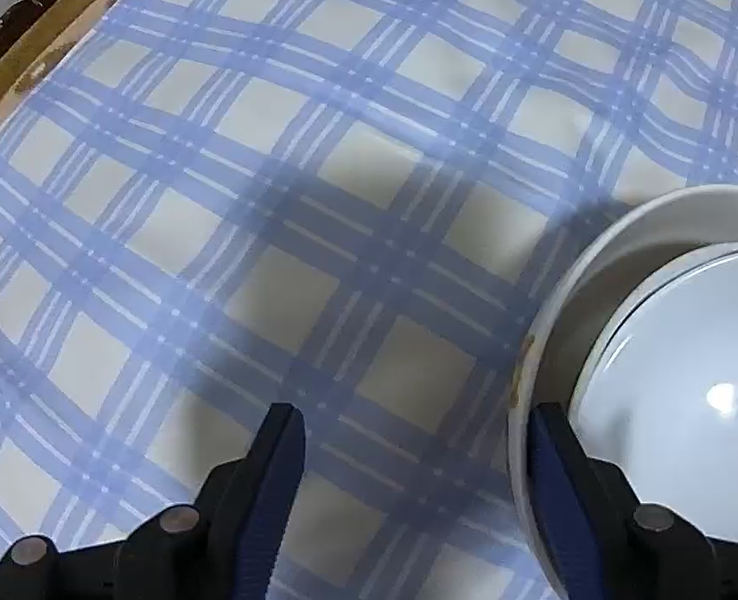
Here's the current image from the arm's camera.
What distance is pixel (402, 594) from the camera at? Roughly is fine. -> 6 in.
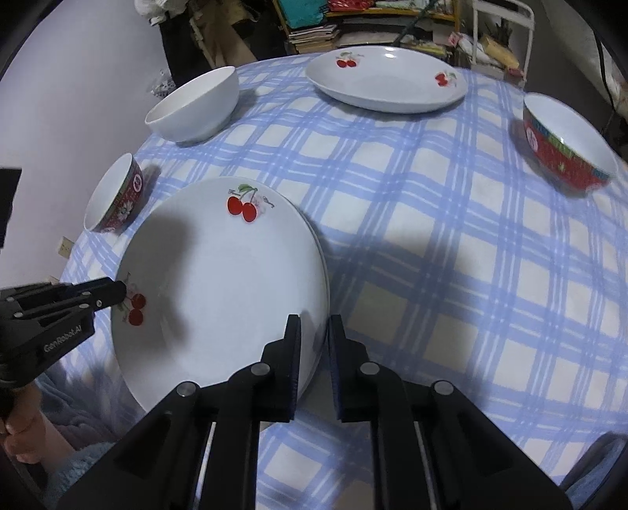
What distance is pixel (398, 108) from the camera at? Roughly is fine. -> 7 in.
